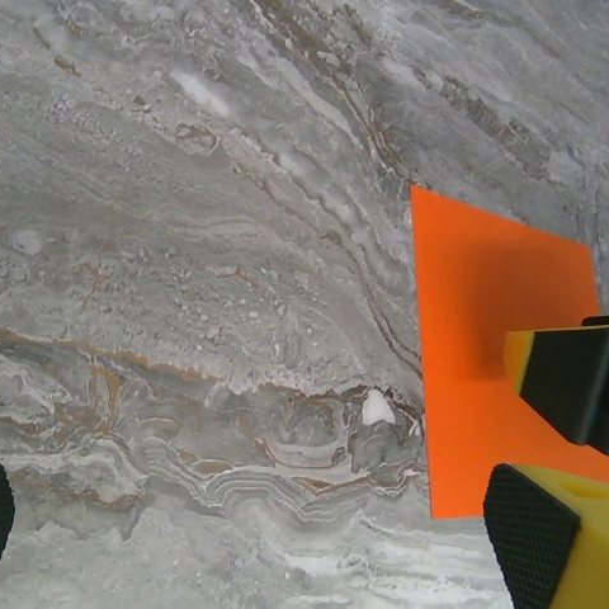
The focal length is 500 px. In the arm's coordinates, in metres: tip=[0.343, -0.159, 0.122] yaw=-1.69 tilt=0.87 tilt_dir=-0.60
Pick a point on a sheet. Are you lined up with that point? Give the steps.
Sheet: at (476, 330)
Spot straight below the gripper: (108, 475)
Gap right in the image: about 0.216 m
Gap up in the image: about 0.080 m
Image right, in the arm's axes = (cos(yaw), sin(yaw)) = (cos(-1.69), sin(-1.69)) = (-0.119, -0.993)
Image up, in the arm's axes = (-sin(yaw), cos(yaw)) = (0.993, -0.119)
Move = gap right * image right + gap up * image up = 0.216 * (-0.119, -0.993) + 0.080 * (0.993, -0.119) = (0.054, -0.224) m
Target = tip + move = (0.343, -0.159) + (0.054, -0.224) = (0.397, -0.383) m
Length of the move = sqrt(0.054^2 + (-0.224)^2) = 0.230 m
Lined up (within 0.02 m)? 0.230 >= 0.02, so no
